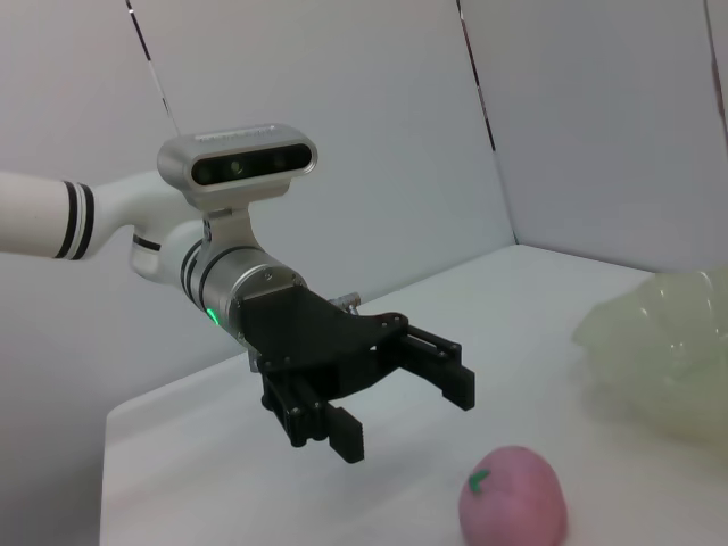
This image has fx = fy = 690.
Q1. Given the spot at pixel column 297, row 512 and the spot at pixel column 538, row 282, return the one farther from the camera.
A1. spot at pixel column 538, row 282

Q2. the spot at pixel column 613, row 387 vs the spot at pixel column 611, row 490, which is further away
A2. spot at pixel column 613, row 387

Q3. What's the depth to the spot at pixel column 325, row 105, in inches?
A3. 33.9

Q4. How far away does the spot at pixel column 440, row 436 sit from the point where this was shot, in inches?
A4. 21.9

